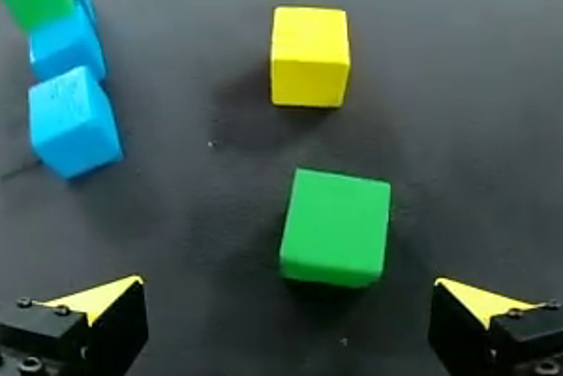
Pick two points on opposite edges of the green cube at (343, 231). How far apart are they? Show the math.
Actual span ≈ 3.1 cm
Edges: (285, 223), (387, 237)
Span in the image = √((387 - 285)² + (237 - 223)²) = 103 px
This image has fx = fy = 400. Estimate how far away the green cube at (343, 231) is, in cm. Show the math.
Depth = focal length · actual span / span in the image = 400 · 3.1 / 103 = 12.0 cm
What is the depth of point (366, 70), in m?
0.184
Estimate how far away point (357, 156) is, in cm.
16.0
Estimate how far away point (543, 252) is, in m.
0.136
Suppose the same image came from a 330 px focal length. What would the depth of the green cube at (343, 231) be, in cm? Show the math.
Depth = focal length · actual span / span in the image = 330 · 3.1 / 103 = 9.9 cm
